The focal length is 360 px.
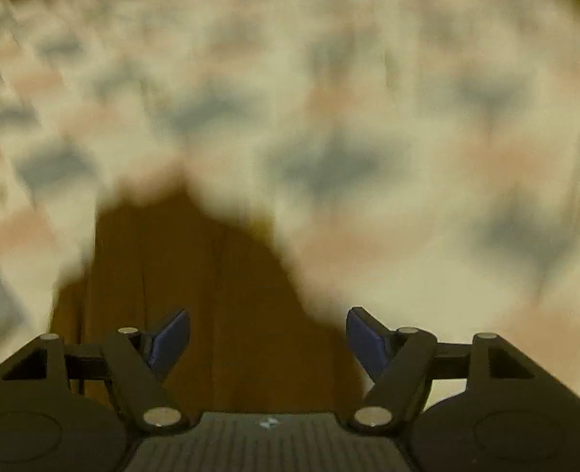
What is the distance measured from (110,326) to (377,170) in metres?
0.36

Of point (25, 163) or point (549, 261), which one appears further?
point (25, 163)

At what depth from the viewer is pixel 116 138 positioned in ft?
1.75

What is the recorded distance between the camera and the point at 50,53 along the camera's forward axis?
696mm

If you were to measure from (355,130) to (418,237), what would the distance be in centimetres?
17.6

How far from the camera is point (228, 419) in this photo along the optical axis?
58 millimetres

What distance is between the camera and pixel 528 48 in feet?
1.71

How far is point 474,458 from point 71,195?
56.8 centimetres

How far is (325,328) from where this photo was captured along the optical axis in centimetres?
33.3

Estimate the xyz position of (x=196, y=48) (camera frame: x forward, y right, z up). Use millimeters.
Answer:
(647, -186, 381)

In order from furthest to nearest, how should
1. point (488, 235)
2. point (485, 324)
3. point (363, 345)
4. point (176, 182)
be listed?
1. point (176, 182)
2. point (488, 235)
3. point (485, 324)
4. point (363, 345)

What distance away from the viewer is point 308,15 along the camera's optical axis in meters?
0.66

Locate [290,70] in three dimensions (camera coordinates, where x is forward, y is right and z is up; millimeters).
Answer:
(546, 3, 269)

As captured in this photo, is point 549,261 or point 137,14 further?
point 137,14

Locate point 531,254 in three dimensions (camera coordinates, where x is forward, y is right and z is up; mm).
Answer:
(349, 280, -22)

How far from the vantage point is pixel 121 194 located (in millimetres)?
458

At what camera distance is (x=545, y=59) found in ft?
1.58

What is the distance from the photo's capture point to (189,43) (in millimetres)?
667

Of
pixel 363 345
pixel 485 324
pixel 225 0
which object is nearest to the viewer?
pixel 363 345

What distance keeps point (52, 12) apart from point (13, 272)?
0.95 m

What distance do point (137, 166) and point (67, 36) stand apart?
2.083 feet

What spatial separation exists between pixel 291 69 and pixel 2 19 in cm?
117.6

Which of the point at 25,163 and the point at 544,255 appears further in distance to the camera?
the point at 25,163
